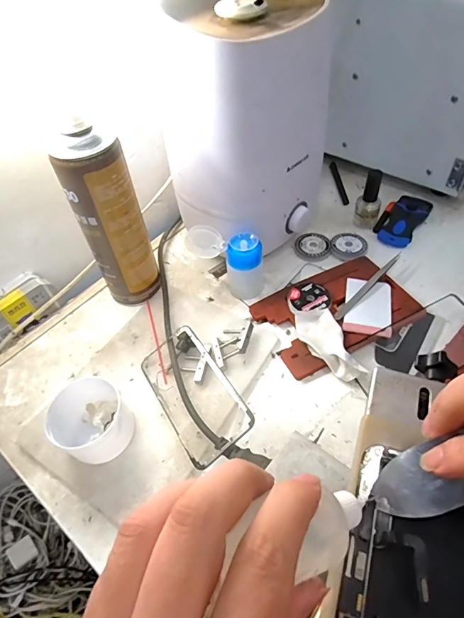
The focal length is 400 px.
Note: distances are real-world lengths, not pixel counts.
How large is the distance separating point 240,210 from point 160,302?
0.14 m

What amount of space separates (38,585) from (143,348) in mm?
575

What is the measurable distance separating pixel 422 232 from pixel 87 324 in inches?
17.71

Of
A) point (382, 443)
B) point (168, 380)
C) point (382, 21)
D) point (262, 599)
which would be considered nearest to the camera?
point (262, 599)

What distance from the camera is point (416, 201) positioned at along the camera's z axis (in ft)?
1.86

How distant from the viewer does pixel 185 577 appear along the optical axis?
118 mm

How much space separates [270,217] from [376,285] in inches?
5.87

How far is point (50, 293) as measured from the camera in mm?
474

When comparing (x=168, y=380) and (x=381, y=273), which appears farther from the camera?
(x=381, y=273)

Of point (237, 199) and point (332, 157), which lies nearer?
point (237, 199)

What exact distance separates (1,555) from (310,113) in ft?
2.94

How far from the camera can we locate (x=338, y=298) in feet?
1.52

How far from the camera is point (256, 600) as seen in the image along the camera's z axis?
0.12m

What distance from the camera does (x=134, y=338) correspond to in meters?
0.45

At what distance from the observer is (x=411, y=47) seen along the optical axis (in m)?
0.47

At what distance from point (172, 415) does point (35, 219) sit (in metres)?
0.27

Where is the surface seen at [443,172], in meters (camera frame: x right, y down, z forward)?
(0.281, -0.182, 0.532)

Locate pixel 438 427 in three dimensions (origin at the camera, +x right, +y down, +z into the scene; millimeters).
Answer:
(98, 56, 188)

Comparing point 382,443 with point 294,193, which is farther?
point 294,193

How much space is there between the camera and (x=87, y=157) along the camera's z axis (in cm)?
35.3

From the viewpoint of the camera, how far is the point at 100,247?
1.394ft

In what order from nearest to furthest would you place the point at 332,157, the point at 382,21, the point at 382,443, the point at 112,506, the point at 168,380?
the point at 382,443, the point at 112,506, the point at 168,380, the point at 382,21, the point at 332,157

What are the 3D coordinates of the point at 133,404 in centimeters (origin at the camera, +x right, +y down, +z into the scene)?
(-9.9, 9.6, 40.1)
